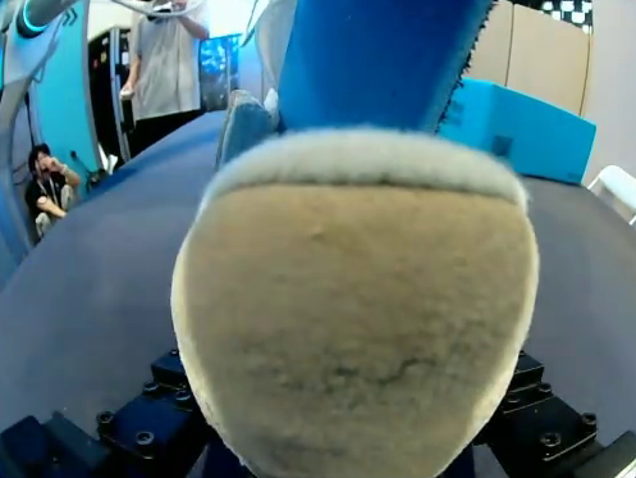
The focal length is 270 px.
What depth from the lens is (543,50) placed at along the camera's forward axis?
1298 mm

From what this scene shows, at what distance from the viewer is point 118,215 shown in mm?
261

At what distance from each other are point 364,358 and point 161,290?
0.177m

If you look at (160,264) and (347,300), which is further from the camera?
(160,264)

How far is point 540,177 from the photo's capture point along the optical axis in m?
0.359

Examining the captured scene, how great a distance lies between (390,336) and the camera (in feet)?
0.144

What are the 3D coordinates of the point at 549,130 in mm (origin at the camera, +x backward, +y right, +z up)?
(-301, 384, 189)

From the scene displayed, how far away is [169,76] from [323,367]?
152.6cm

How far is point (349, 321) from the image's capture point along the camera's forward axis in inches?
1.75

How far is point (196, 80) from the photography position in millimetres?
1155

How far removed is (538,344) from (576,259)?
14.4 cm

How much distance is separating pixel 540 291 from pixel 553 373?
0.076 meters

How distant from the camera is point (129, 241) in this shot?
0.220 m

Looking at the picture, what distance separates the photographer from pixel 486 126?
0.321 meters

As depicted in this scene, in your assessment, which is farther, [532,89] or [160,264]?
[532,89]

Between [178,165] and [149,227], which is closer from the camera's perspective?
[149,227]

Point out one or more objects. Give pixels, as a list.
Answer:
- insole (388,16)

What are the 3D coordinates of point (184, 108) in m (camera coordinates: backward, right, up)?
(-1.179, -0.719, 0.678)
